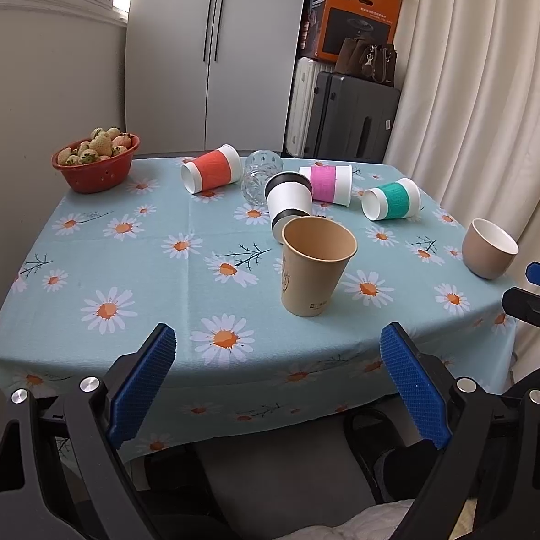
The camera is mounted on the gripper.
The width of the brown paper cup located at (x=320, y=247) is two inches.
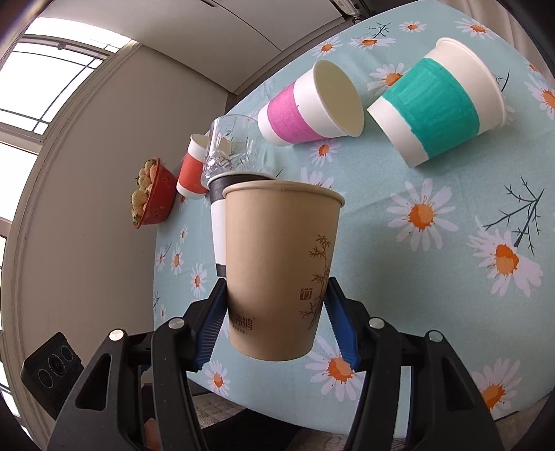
The width of the tan paper cup located at (x=280, y=226) is two inches.
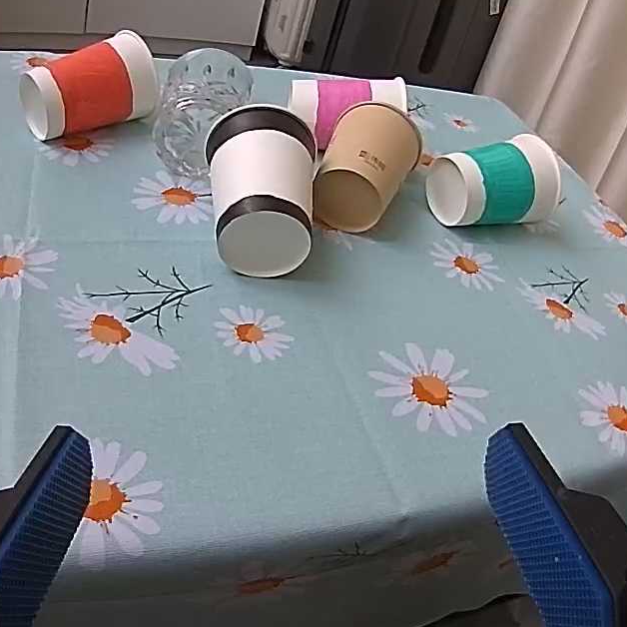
The width of the tan cup located at (x=375, y=145) is two inches.
